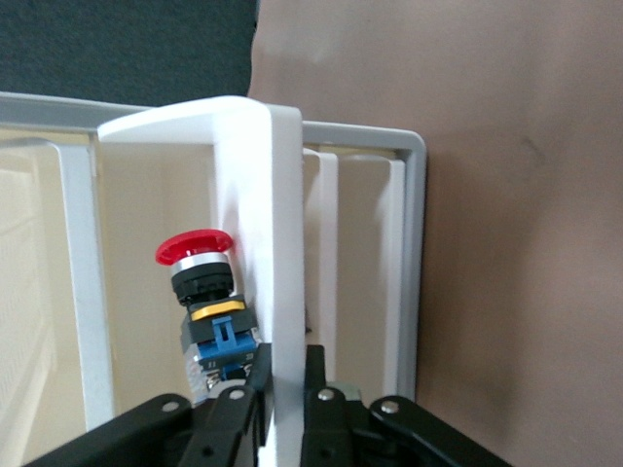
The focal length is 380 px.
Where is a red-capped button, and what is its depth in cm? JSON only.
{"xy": [204, 240], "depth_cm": 18.4}
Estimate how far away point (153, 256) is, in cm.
24.1
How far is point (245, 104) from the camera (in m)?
0.133
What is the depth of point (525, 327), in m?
0.220
